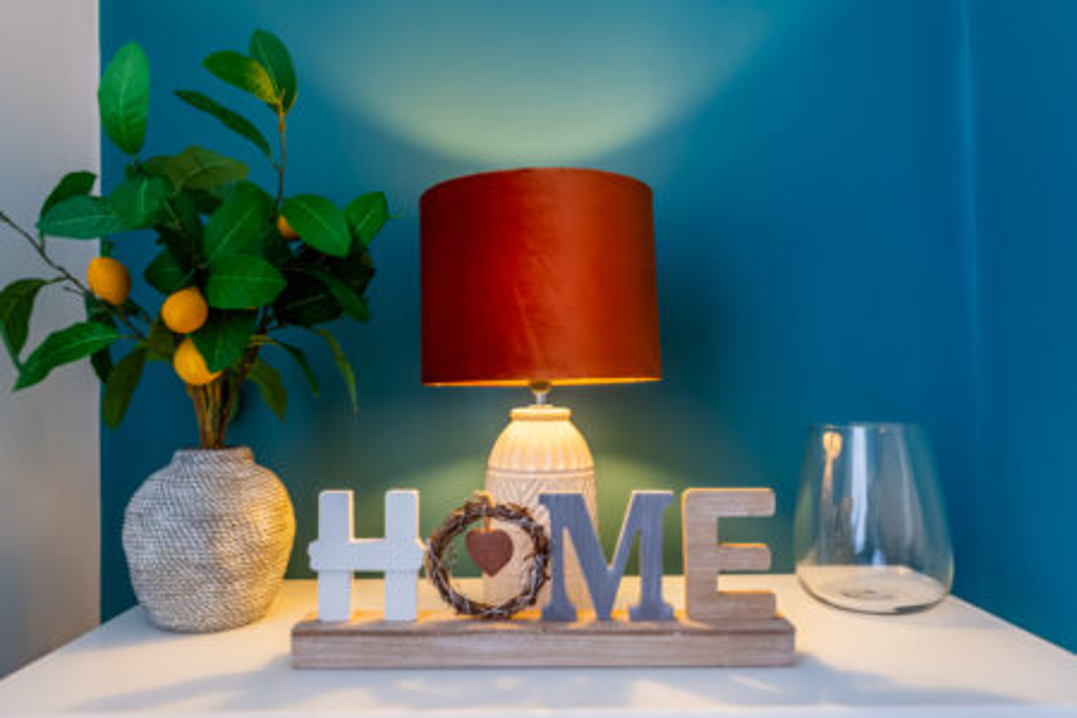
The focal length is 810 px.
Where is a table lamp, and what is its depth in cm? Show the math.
Position in the image: (537, 317)
Endpoints: (513, 594), (542, 168)
Apparent size = sqrt((542 - 513)^2 + (594 - 168)^2) = 427 px
Physical size ≈ 38.7 cm
Distance = focal length * physical size / apparent size = 810 * 38.7 / 427 = 73.4 cm
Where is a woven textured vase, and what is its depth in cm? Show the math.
Position in the image: (209, 539)
Endpoints: (180, 630), (238, 448)
Apparent size = sqrt((238 - 180)^2 + (630 - 448)^2) = 191 px
Physical size ≈ 17.4 cm
Distance = focal length * physical size / apparent size = 810 * 17.4 / 191 = 73.8 cm
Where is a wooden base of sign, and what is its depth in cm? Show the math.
Position in the image: (542, 645)
Endpoints: (293, 640), (790, 645)
Apparent size = sqrt((790 - 293)^2 + (645 - 640)^2) = 497 px
Physical size ≈ 41.0 cm
Distance = focal length * physical size / apparent size = 810 * 41.0 / 497 = 66.8 cm
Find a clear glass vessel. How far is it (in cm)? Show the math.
Position in the image: (872, 520)
Endpoints: (853, 424), (889, 611)
Apparent size = sqrt((889 - 853)^2 + (611 - 424)^2) = 190 px
Physical size ≈ 17.5 cm
Distance = focal length * physical size / apparent size = 810 * 17.5 / 190 = 74.6 cm
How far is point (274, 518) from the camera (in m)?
0.770
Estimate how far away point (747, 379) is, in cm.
98.4
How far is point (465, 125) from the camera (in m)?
1.004
